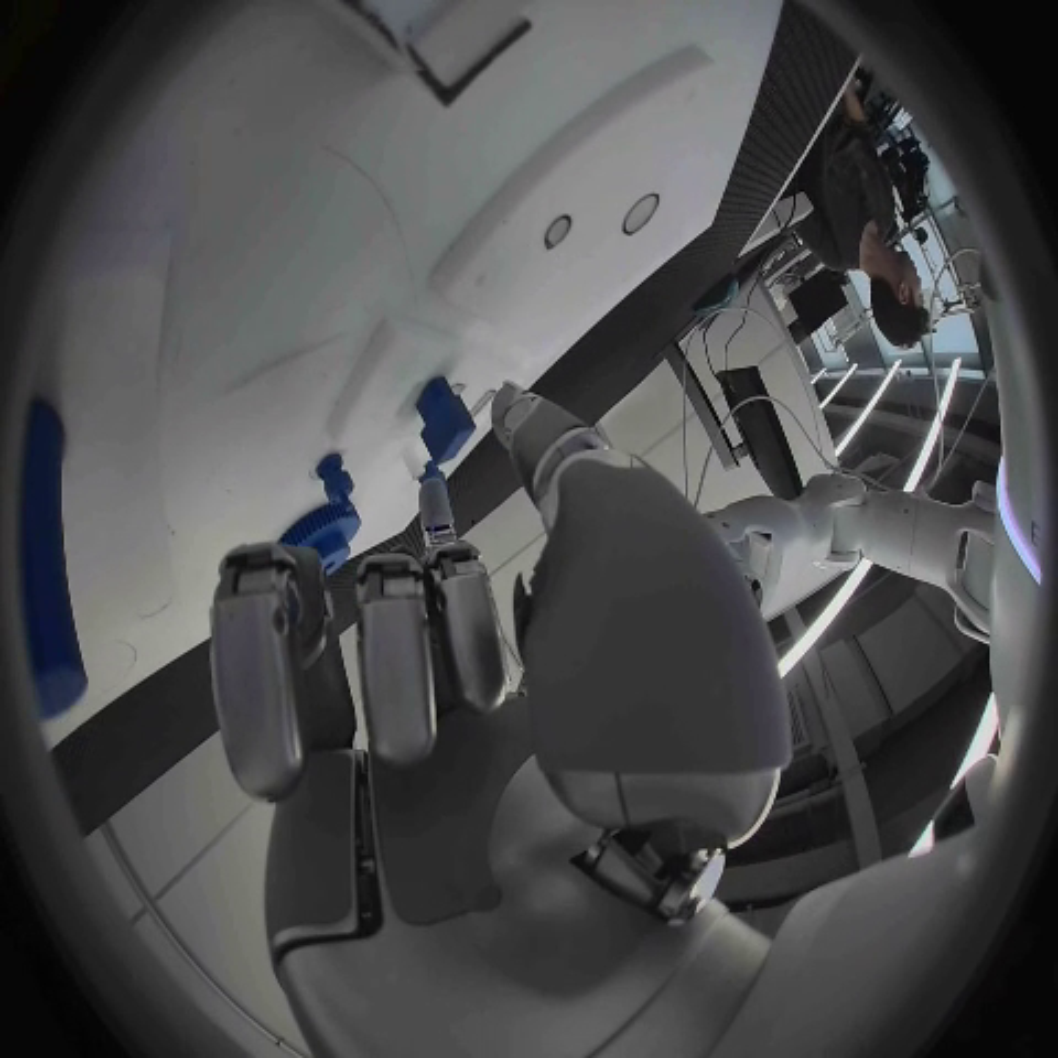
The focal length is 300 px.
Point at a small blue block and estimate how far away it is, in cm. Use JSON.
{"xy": [446, 419], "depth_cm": 12.7}
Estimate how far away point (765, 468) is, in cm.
56.2
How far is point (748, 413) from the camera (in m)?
0.528
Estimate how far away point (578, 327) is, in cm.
18.6
